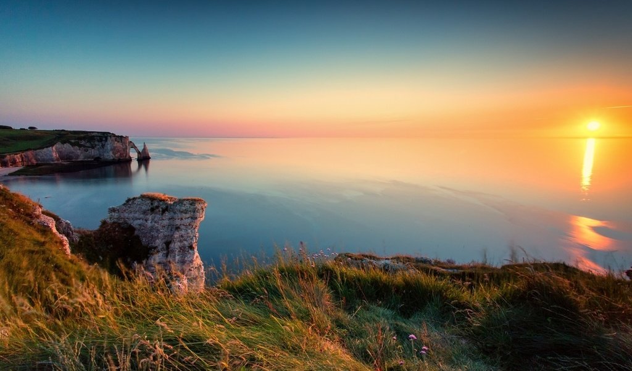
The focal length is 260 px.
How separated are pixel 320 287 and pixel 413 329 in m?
1.79

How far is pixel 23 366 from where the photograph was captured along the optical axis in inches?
91.0

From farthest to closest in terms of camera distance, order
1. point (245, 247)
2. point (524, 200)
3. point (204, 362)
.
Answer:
1. point (524, 200)
2. point (245, 247)
3. point (204, 362)

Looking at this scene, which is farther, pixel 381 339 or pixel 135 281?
pixel 135 281

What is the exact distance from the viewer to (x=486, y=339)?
4.00 m

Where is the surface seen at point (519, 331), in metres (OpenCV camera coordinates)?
(3.11, 2.22, 4.02)

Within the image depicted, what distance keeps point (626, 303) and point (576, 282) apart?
790mm

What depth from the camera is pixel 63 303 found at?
366cm

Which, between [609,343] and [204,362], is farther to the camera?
[609,343]

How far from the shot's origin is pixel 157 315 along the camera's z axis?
343cm

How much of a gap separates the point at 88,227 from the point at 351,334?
53.7 meters

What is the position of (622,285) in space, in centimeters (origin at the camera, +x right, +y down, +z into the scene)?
(548, 179, 471)

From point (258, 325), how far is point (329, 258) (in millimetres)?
4687

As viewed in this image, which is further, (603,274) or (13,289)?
(603,274)

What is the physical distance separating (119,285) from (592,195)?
296ft

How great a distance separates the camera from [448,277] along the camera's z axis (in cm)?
596

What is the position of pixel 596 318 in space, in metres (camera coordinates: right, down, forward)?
(4.11, 1.95, 3.87)

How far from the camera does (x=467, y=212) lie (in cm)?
5706

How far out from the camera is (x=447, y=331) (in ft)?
14.0

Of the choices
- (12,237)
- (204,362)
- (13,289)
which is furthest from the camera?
(12,237)

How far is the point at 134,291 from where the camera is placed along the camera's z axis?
406 cm

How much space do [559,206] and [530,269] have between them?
71.6 m

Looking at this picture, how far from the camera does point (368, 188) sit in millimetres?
78812
